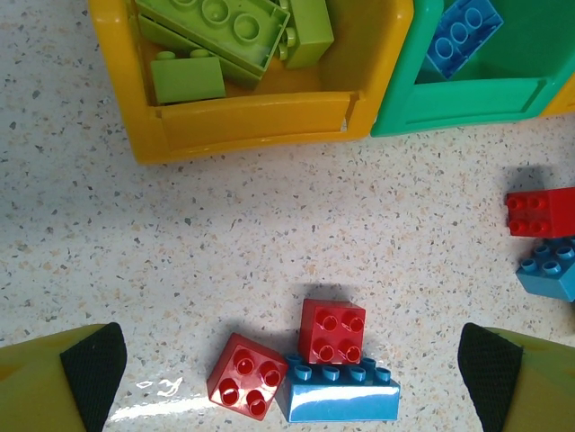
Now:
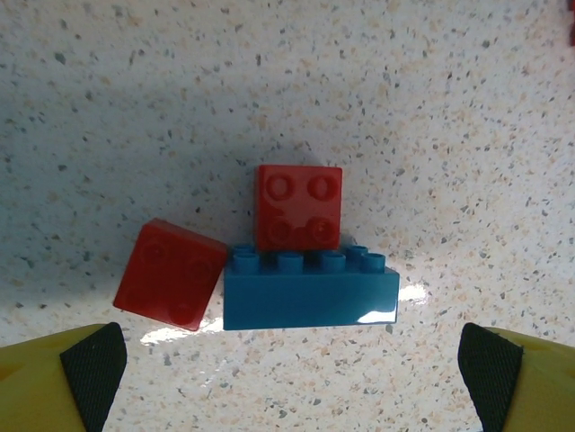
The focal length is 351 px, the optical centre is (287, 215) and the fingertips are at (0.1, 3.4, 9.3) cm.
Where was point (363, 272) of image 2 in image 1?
[376, 383]
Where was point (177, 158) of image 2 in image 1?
[254, 291]
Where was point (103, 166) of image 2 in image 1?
[204, 295]
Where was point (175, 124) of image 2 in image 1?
[255, 268]
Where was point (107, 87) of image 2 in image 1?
[214, 241]
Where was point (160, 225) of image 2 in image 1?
[239, 339]
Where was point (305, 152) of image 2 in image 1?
[337, 290]
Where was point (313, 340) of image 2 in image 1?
[331, 427]
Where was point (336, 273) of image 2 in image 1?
[360, 383]
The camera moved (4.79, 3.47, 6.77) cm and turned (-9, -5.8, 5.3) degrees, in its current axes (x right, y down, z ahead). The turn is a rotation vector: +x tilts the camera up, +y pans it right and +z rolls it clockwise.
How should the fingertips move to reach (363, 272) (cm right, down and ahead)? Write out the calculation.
In image 1: (376, 383)
Lens distortion: small
Without the rotation = (376, 383) rotated by (9, 5.8, -5.3) degrees = (421, 314)
Disparity in x = 421 - 363 = 58 px
Pixels from centre = 421 - 287 = 134 px
Depth = (focal length * move right - pixels from centre * move ahead) / disparity = (351 * 4.79 - 134 * 6.77) / 58 = (1681.29 - 907.18) / 58 = 774.11 / 58 = 13.3 cm
Right of the camera = (x - centre x) * depth / focal length = (363 - 287) * 13.3 / 351 = 2.9 cm
Down from the camera = (y - centre y) * depth / focal length = (272 - 215) * 13.3 / 351 = 2.2 cm
Offset = (right, down, depth) - fingertips = (2.9, 2.2, 13.3) - (0.1, 3.4, 9.3) = (2.8, -1.2, 4.0) cm
Between the fingers? no
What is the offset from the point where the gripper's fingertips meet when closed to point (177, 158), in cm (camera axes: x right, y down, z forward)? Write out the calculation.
In image 1: (254, 291)
Lens distortion: small
Without the rotation = (254, 291) rotated by (9, 5.8, -5.3) degrees = (294, 236)
Disparity in x = 294 - 177 = 117 px
Pixels from centre = 294 - 287 = 7 px
Depth = (focal length * move right - pixels from centre * move ahead) / disparity = (351 * 4.79 - 7 * 6.77) / 117 = (1681.29 - 47.39) / 117 = 1633.9 / 117 = 14.0 cm
Right of the camera = (x - centre x) * depth / focal length = (177 - 287) * 14.0 / 351 = -4.4 cm
Down from the camera = (y - centre y) * depth / focal length = (158 - 215) * 14.0 / 351 = -2.3 cm
Offset = (right, down, depth) - fingertips = (-4.4, -2.3, 14.0) - (0.1, 3.4, 9.3) = (-4.5, -5.7, 4.7) cm
Between the fingers? no
